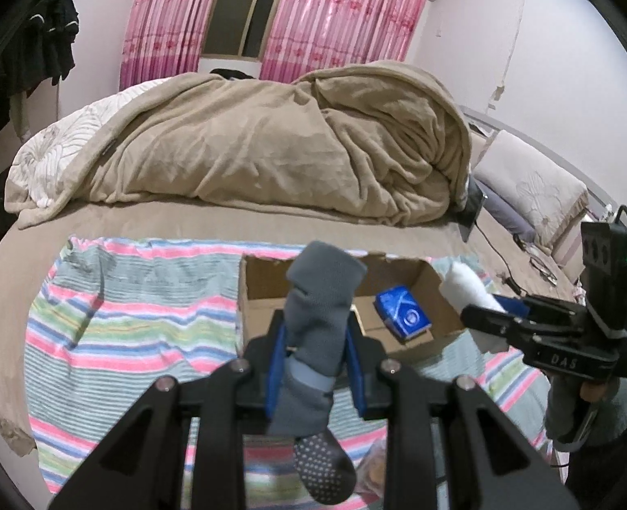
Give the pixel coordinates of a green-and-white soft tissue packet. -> I can't find the green-and-white soft tissue packet in this picture.
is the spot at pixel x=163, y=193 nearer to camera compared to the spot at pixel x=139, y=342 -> No
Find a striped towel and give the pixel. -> x=132, y=319
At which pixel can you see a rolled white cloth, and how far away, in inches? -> x=468, y=293, 7 in
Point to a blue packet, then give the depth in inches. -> x=402, y=317, 12 in
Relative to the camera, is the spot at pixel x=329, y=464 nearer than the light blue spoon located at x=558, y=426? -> I don't see any light blue spoon in this image.
